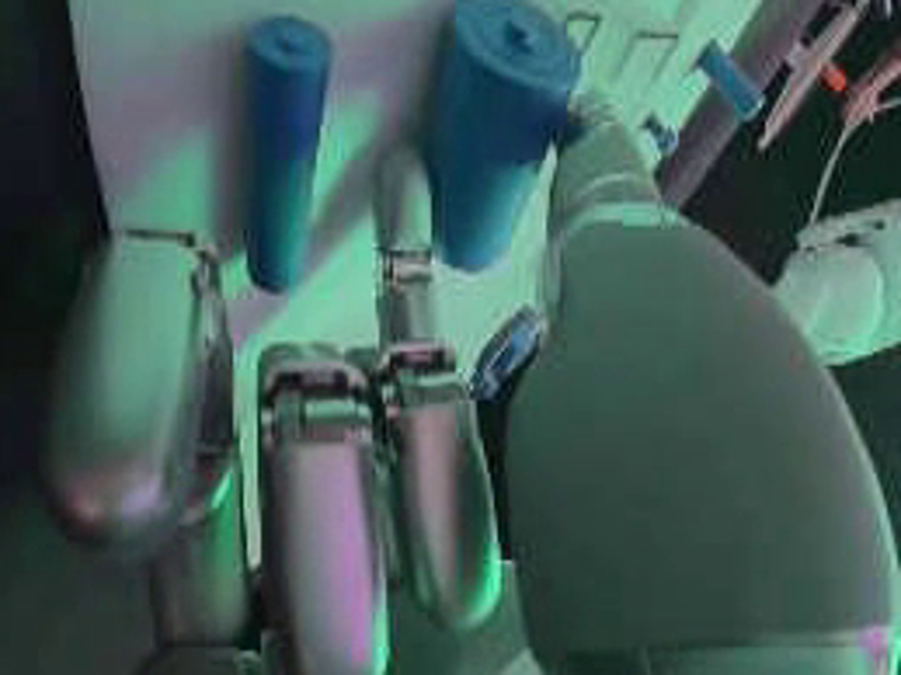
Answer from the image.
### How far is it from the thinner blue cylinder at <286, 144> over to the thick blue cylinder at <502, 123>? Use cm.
Roughly 5.4 cm

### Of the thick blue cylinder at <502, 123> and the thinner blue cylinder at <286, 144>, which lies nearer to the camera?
The thinner blue cylinder

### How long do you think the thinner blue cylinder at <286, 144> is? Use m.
Roughly 0.050 m

